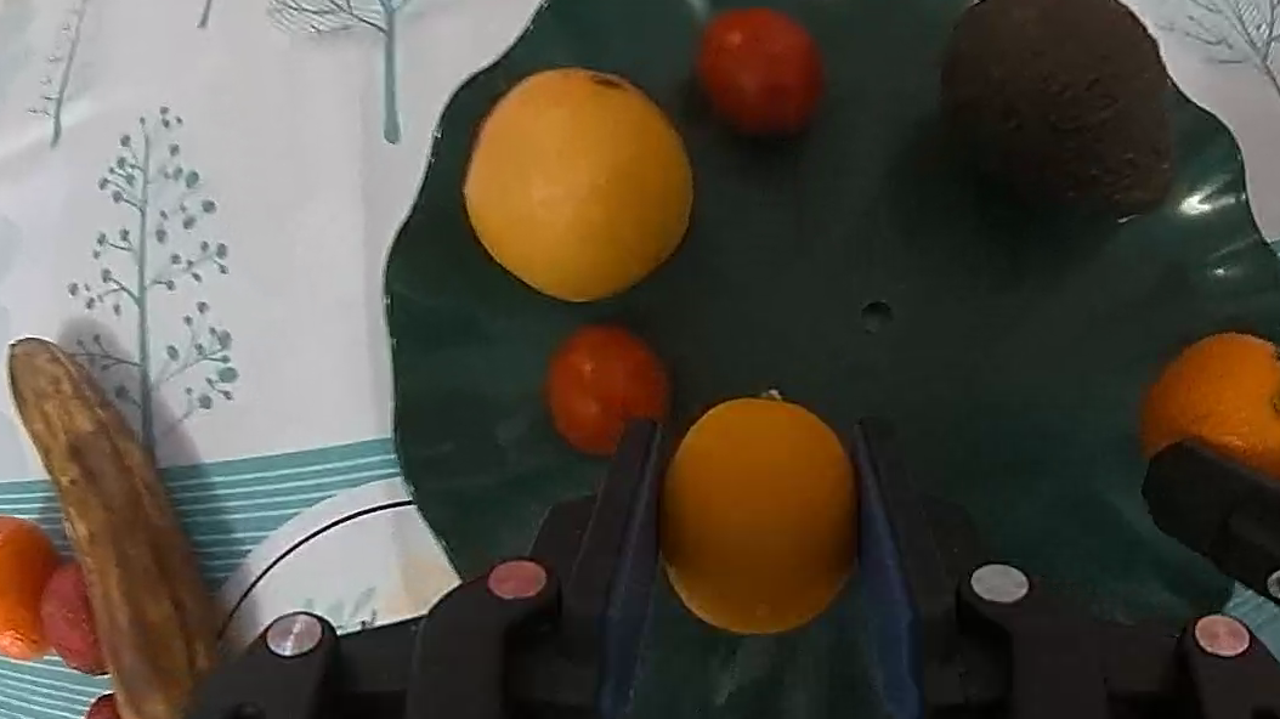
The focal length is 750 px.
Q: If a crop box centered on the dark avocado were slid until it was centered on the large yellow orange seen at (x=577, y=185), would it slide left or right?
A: left
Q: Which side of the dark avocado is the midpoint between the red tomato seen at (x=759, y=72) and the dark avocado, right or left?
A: left
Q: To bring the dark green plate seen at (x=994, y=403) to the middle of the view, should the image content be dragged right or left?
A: left
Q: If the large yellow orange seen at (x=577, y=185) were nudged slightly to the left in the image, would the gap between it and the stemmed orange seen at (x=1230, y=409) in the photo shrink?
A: no
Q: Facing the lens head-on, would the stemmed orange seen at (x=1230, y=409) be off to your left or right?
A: left
